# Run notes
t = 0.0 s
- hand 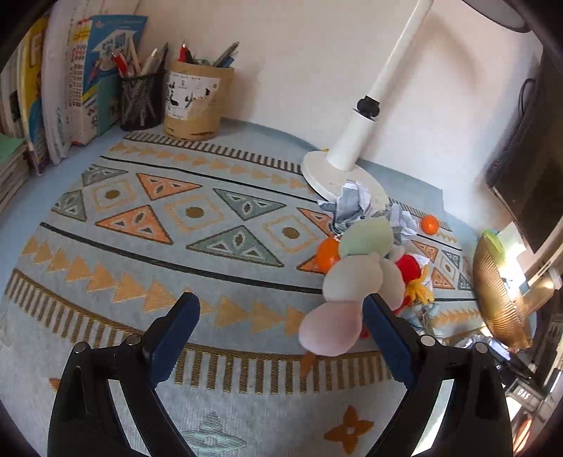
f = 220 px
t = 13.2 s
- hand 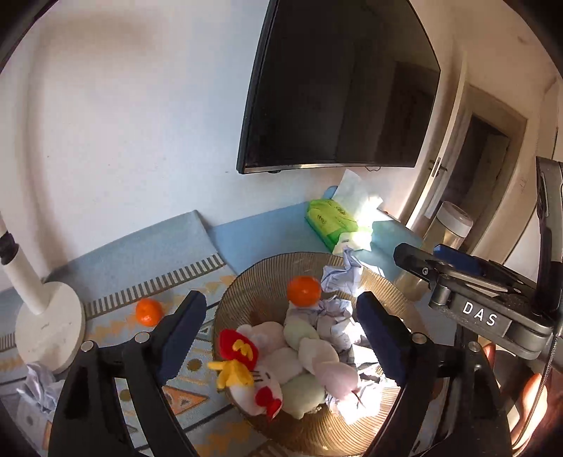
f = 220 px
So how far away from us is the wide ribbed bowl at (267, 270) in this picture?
about 257 millimeters
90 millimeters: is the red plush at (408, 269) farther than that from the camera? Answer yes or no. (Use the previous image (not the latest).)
yes
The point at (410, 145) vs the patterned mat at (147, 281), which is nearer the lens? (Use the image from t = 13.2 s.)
the patterned mat at (147, 281)
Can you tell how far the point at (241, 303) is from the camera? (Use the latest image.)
about 219 millimeters
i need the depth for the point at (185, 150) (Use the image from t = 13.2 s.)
about 289 millimeters
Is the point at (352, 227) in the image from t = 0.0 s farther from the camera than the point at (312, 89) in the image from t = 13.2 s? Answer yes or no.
no
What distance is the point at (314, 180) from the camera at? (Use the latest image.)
about 541 millimeters
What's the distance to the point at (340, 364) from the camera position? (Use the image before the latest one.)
about 142 millimeters
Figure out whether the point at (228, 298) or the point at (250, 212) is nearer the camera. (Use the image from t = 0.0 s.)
the point at (228, 298)
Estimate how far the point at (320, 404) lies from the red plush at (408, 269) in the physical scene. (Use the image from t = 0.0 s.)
about 139 millimeters
